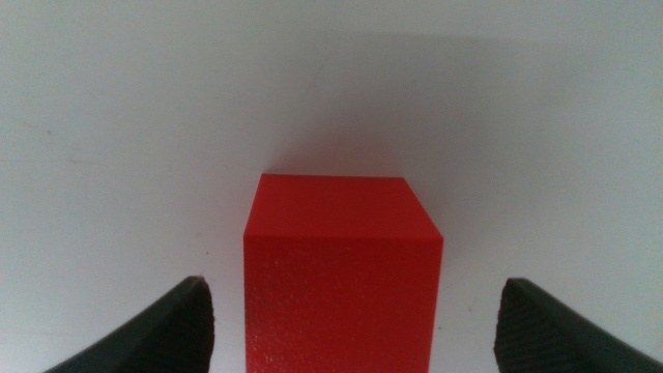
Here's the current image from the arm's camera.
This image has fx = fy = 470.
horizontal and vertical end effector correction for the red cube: left by 3 mm and up by 12 mm
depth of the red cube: 112 mm
